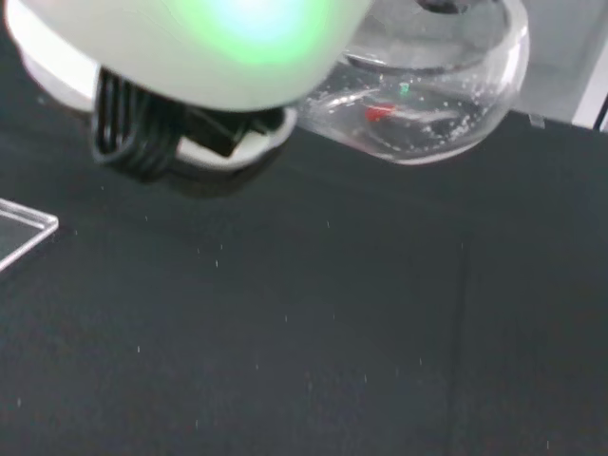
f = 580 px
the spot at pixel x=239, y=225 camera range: 0.443 m.
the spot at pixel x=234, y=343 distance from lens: 0.342 m.
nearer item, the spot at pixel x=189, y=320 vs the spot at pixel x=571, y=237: The spot at pixel x=189, y=320.
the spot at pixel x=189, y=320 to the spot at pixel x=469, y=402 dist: 0.170 m.
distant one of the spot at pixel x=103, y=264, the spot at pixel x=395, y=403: The spot at pixel x=103, y=264.
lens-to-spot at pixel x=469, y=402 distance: 0.333 m.
